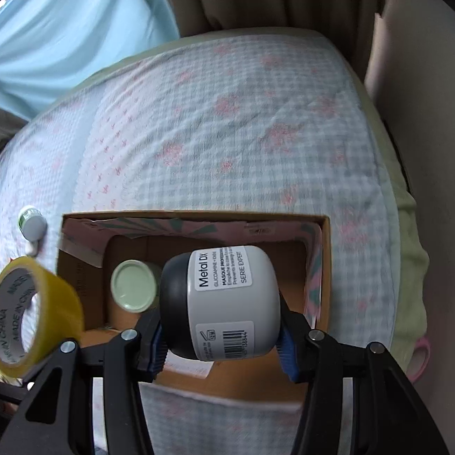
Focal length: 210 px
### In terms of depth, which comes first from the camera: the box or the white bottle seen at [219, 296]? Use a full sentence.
Between the box and the white bottle seen at [219, 296], the one more in the foreground is the white bottle.

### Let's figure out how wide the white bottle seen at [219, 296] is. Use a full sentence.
The width across the white bottle seen at [219, 296] works out to 0.046 m.

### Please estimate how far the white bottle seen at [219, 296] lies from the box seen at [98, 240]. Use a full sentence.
The straight-line distance between the white bottle seen at [219, 296] and the box seen at [98, 240] is 0.285 m.

